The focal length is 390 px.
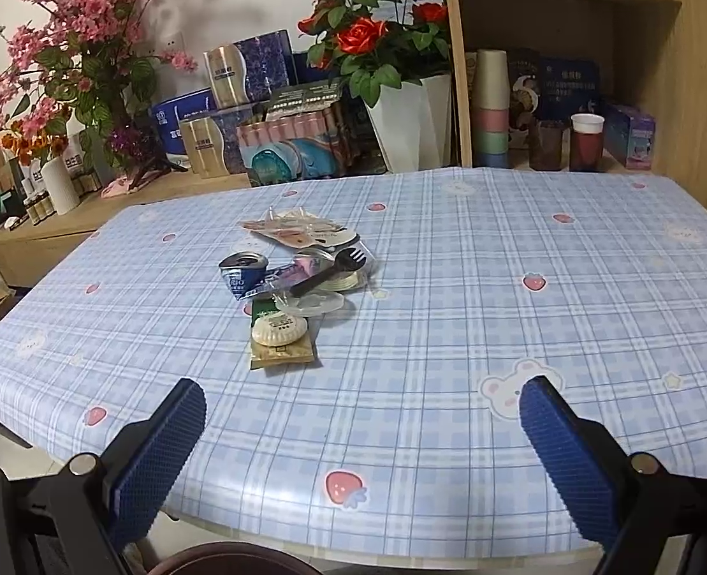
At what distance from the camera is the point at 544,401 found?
3.79 inches

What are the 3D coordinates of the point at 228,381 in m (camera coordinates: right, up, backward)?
(-0.112, -0.085, -0.333)

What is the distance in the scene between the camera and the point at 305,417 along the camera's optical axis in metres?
0.292

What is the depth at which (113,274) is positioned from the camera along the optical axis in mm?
548

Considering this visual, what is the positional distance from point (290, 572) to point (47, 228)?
4.224 feet

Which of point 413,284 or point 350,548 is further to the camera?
point 413,284

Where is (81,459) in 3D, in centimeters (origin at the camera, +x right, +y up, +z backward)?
(-6.2, -3.9, -6.7)

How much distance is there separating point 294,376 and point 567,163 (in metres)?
0.660

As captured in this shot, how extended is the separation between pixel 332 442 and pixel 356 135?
2.280ft

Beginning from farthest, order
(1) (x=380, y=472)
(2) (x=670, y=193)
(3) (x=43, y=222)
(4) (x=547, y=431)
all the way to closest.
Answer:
1. (3) (x=43, y=222)
2. (2) (x=670, y=193)
3. (1) (x=380, y=472)
4. (4) (x=547, y=431)

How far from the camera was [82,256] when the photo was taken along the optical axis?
2.099ft

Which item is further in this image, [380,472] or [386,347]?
[386,347]

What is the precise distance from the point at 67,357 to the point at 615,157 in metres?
1.034

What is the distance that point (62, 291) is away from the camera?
1.750 feet

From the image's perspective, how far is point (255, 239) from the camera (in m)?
0.547

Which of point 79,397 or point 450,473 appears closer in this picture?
point 450,473

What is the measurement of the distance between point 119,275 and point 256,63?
57.5cm

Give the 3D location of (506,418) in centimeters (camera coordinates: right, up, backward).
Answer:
(11.0, -9.5, -25.9)

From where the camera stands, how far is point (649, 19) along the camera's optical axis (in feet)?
1.505

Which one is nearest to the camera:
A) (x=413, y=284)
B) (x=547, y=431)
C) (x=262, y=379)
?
(x=547, y=431)

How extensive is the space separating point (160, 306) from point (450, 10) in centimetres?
59.5

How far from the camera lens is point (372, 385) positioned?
0.308 meters

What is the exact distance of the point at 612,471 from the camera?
2.51 inches
